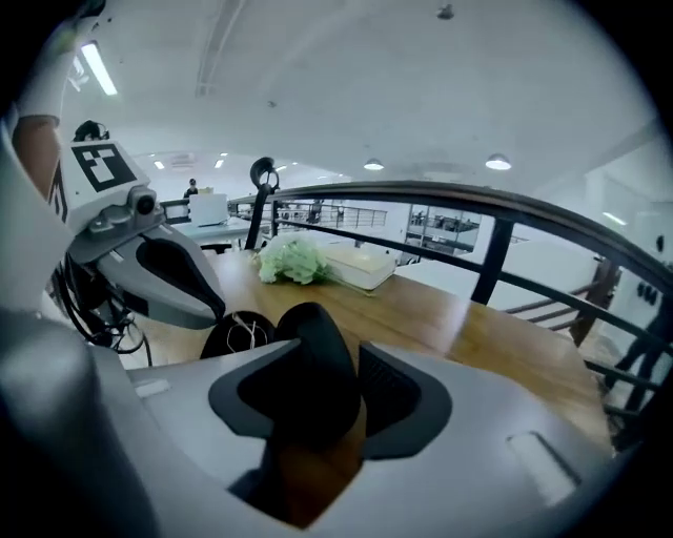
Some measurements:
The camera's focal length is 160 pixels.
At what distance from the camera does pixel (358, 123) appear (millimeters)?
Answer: About 2944 mm from the camera.
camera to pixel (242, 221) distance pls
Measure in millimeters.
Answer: Pixel (242, 221) sits about 1323 mm away.
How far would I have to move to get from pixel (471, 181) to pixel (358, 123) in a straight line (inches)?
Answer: That's roughly 154.9 in.
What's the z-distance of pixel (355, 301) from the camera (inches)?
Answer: It's roughly 11.9 in from the lens.
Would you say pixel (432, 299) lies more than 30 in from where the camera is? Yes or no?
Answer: no
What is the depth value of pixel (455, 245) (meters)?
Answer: Around 4.540 m.
